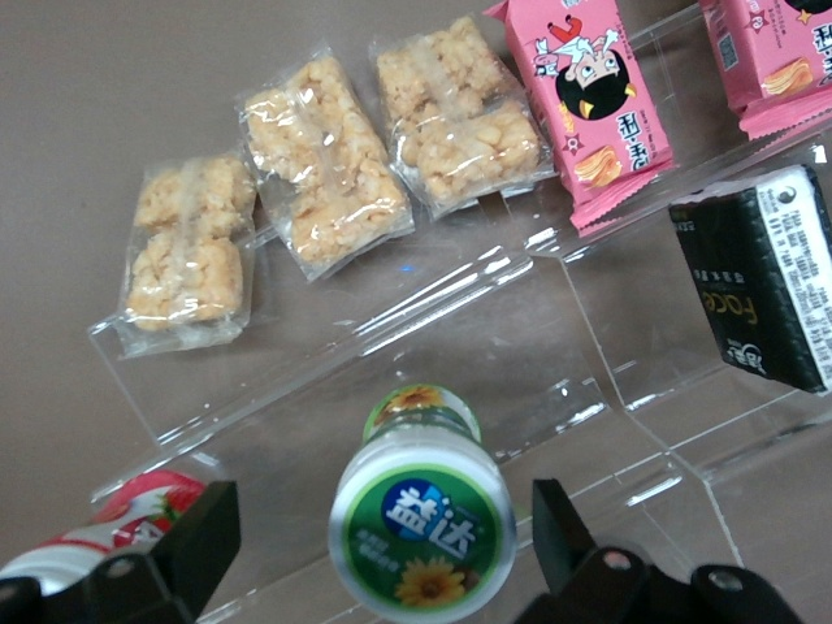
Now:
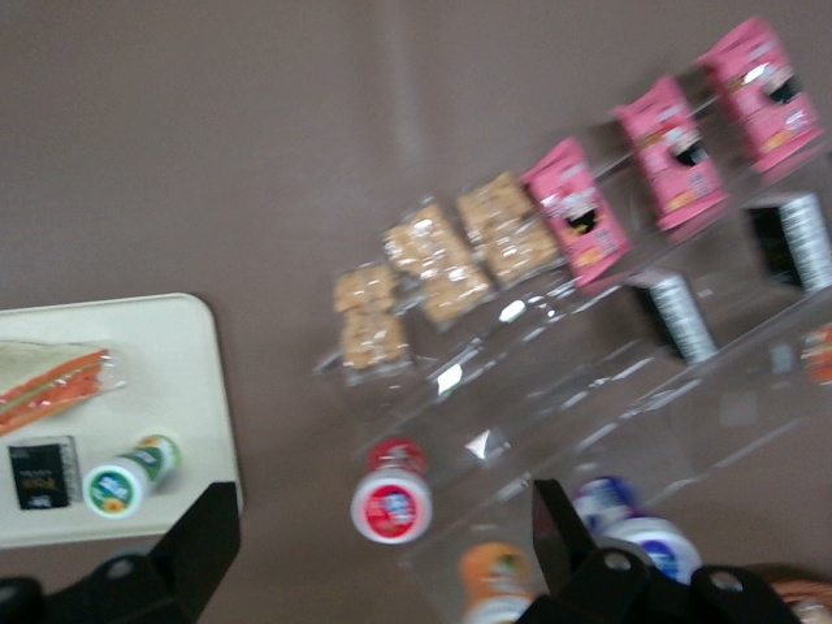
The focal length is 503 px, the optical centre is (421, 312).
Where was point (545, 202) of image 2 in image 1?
[525, 49]
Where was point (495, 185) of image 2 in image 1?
[444, 36]
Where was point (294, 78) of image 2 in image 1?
out of view
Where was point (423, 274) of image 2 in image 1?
[295, 178]
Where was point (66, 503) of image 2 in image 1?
out of view
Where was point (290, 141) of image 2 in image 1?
out of view
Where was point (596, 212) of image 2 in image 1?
[618, 80]
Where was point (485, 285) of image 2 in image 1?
[396, 201]
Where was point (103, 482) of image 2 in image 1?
out of view
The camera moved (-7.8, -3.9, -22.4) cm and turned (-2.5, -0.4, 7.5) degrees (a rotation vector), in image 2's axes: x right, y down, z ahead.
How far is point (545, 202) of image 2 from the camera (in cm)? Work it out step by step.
In image 1: (525, 49)
Lens distortion: small
With the camera's turn undone = (525, 49) rotated by (2.5, 0.4, -7.5) degrees = (494, 8)
Parallax in y = 8 - 202 = -194 px
Pixels from centre = 8 - 312 = -304 px
Depth = (focal length * move down - pixels from centre * move ahead) / parallax = (503 * (-3.9) - (-304) * (-22.4)) / (-194) = (-1961.7 - 6809.6) / (-194) = -8771.3 / (-194) = 45.2 cm
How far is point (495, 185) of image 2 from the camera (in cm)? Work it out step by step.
In image 1: (444, 36)
Lens distortion: small
With the camera's turn undone = (444, 36) rotated by (2.5, 0.4, -7.5) degrees = (410, 6)
Parallax in y = 6 - 185 = -179 px
Pixels from centre = 6 - 312 = -306 px
Depth = (focal length * move down - pixels from centre * move ahead) / parallax = (503 * (-3.9) - (-306) * (-22.4)) / (-179) = (-1961.7 - 6854.4) / (-179) = -8816.1 / (-179) = 49.3 cm
